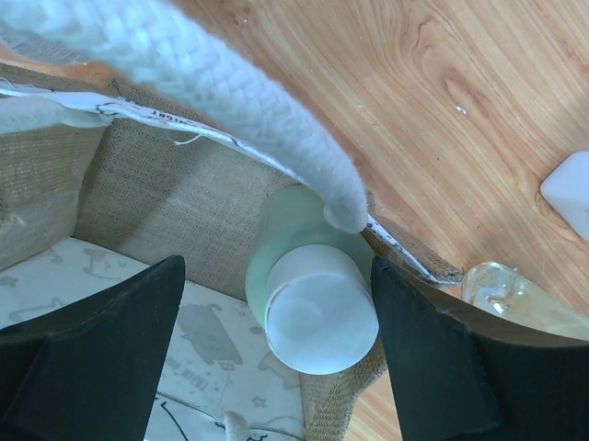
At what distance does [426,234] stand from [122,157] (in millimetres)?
254

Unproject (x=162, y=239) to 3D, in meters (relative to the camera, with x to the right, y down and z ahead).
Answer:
(-0.107, 0.017, 0.295)

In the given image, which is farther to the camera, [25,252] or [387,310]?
[25,252]

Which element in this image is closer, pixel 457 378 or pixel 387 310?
pixel 457 378

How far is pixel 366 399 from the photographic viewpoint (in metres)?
0.34

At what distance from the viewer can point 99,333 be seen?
85 millimetres

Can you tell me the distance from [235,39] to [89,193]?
16.4 centimetres

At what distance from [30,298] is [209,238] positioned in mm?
129

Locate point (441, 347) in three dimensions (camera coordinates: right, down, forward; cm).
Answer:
(3.4, 2.9, 8.0)

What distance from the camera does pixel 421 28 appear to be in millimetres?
264

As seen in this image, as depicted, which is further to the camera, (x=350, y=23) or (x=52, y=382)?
(x=350, y=23)

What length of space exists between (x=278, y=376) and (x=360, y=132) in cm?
18.8

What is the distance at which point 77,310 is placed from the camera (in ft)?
0.29

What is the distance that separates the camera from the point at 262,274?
0.532ft

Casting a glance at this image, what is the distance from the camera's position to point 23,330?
76 millimetres

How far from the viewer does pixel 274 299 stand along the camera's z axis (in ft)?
0.45

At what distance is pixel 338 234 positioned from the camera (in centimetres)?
16.0

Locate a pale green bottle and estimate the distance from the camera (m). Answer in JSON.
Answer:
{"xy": [276, 246], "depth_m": 0.162}
